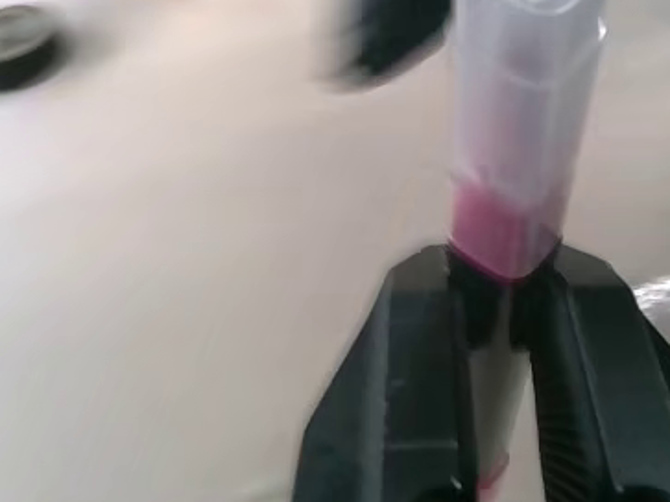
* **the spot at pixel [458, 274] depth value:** 0.080 meters
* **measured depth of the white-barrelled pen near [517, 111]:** 0.068 meters
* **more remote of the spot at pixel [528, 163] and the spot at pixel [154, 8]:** the spot at pixel [154, 8]
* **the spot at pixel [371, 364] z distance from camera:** 0.069 meters
